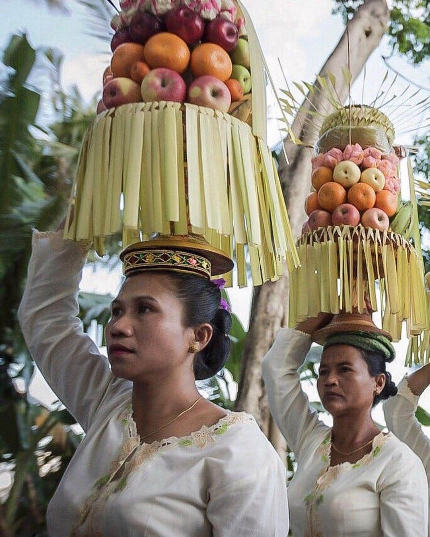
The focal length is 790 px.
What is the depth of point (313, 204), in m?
2.16
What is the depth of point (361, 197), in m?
2.06
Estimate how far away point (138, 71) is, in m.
1.40
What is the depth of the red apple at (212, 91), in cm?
137.3
